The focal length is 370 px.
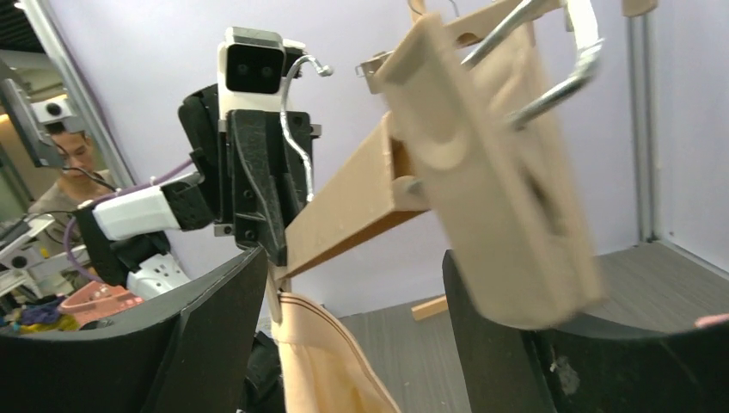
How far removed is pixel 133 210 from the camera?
461 millimetres

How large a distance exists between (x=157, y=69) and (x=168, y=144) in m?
0.146

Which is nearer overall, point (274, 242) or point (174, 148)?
point (274, 242)

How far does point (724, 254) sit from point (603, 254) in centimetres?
18.0

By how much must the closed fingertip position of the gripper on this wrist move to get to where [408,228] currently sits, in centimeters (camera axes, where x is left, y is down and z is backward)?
(-10.8, 1.9, -65.2)

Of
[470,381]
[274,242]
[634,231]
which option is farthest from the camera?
[634,231]

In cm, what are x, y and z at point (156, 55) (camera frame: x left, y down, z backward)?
(38.9, -29.8, -70.6)

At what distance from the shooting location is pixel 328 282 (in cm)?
85.1

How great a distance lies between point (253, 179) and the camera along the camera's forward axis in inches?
9.65

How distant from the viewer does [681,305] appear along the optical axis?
1.874 feet

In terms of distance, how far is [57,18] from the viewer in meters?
0.692

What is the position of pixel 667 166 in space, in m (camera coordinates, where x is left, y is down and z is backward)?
(-0.588, -0.085, -0.702)

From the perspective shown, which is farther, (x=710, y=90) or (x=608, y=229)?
(x=608, y=229)

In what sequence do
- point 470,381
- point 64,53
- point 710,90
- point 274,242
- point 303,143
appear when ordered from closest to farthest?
point 470,381, point 274,242, point 303,143, point 710,90, point 64,53

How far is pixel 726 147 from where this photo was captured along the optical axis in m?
0.574

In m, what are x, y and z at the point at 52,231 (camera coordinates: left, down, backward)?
(0.552, 0.037, -0.661)

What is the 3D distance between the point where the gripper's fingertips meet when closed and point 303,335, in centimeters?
6.6

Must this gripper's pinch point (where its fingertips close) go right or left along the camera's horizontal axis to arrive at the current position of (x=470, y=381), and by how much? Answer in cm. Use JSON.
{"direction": "right", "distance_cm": 3.7}

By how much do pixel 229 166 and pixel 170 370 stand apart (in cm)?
22.7

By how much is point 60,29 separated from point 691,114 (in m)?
1.145

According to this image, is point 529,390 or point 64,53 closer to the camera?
point 529,390

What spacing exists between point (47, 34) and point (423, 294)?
35.74 inches

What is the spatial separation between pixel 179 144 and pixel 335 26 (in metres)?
0.393

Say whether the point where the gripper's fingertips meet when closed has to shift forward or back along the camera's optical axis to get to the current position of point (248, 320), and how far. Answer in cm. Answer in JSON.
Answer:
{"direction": "back", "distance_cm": 2.4}

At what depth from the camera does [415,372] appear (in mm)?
601

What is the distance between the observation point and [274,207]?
0.761 ft

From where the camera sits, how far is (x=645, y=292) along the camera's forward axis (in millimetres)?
618
